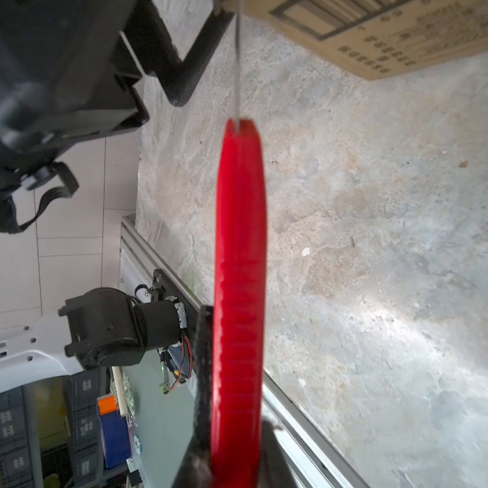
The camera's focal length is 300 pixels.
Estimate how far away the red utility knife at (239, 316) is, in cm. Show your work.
True size ~ 1.1 cm
Opposite edges: (213, 316), (264, 317)
Size in the image = sqrt((264 - 213)**2 + (317 - 316)**2) = 51 px
Depth = focal length * true size / size in the image = 300 * 1.1 / 51 = 6.5 cm
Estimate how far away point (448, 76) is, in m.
0.164
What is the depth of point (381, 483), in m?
0.215
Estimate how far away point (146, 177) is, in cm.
53.2
